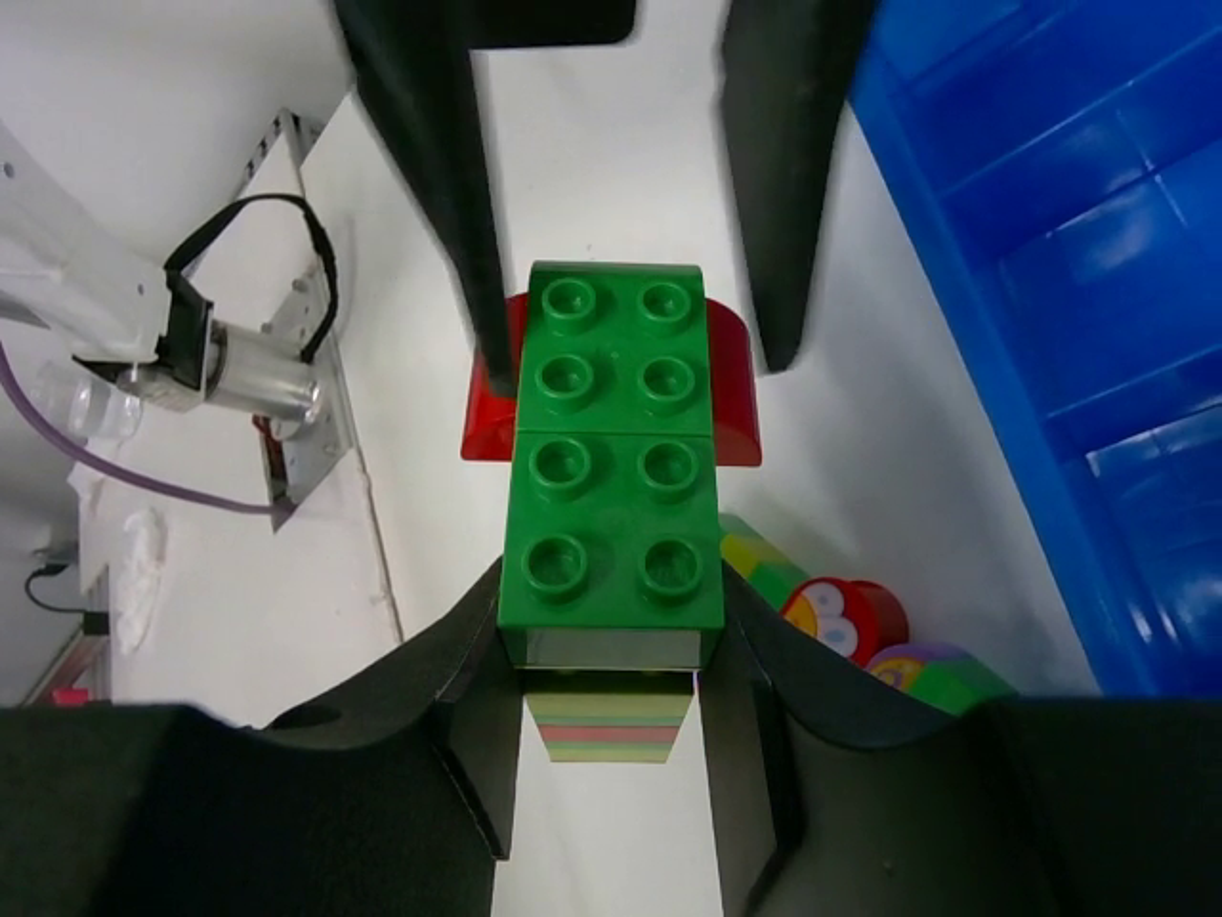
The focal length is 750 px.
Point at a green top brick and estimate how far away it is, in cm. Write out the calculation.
Location: (611, 478)
Edge pixels: (609, 667), (615, 436)
Size in the image = √((615 - 609)² + (667 - 436)²) = 231 px
True size ≈ 3.5 cm
Depth = focal length × true size / size in the image = 750 × 3.5 / 231 = 11.4 cm
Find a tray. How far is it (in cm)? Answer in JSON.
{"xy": [1070, 289], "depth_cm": 26.6}
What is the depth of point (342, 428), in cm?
57.9
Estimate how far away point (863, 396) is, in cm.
31.3
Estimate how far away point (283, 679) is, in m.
0.58
